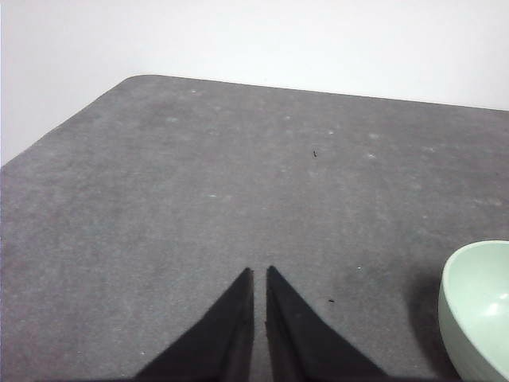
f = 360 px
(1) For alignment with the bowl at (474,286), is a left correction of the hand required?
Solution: no
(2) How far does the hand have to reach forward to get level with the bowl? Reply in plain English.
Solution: For the fingertips to be even with the bowl, the arm must advance 11.4cm.
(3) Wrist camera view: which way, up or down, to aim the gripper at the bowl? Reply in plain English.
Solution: In this camera frame, the fingers aim at the bowl once they move down.
